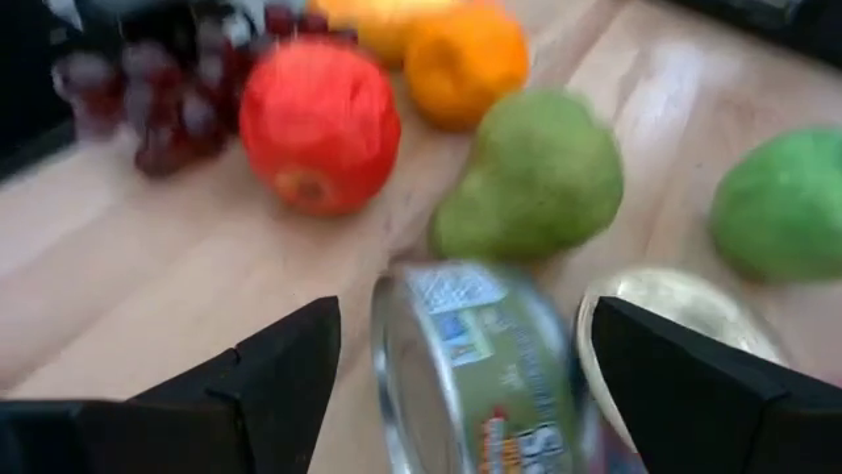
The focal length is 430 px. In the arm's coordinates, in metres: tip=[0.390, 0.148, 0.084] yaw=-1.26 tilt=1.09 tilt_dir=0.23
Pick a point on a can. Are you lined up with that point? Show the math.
Can: at (471, 346)
Where the gripper would land if lowered straight down: (455, 337)
Error right in the picture ≈ 0.005 m
Error up in the picture ≈ -0.003 m
Picture right, in the arm's axes = (cos(yaw), sin(yaw)) = (cos(-1.26), sin(-1.26)) = (0.306, -0.952)
Picture up, in the arm's axes = (-sin(yaw), cos(yaw)) = (0.952, 0.306)
Move = error right × picture right + error up × picture up = 0.005 × (0.306, -0.952) + (-0.003) × (0.952, 0.306) = (-0.001, -0.006) m
Goal = tip + move = (0.390, 0.148) + (-0.001, -0.006) = (0.389, 0.142) m
Distance to move = √((-0.001)² + (-0.006)²) = 0.006 m
Lined up (within 0.02 m)? 0.006 < 0.02, so yes
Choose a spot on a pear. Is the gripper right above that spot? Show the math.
Pear: at (533, 202)
Where the gripper would land if lowered straight down: (455, 337)
Error right in the picture ≈ 0.038 m
Error up in the picture ≈ 0.071 m
Picture right, in the arm's axes = (cos(yaw), sin(yaw)) = (cos(-1.26), sin(-1.26)) = (0.306, -0.952)
Picture up, in the arm's axes = (-sin(yaw), cos(yaw)) = (0.952, 0.306)
Move = error right × picture right + error up × picture up = 0.038 × (0.306, -0.952) + 0.071 × (0.952, 0.306) = (0.079, -0.014) m
Goal = tip + move = (0.390, 0.148) + (0.079, -0.014) = (0.469, 0.134) m
Distance to move = √(0.079² + (-0.014)²) = 0.080 m
Lined up (within 0.02 m)? 0.080 ≥ 0.02, so no
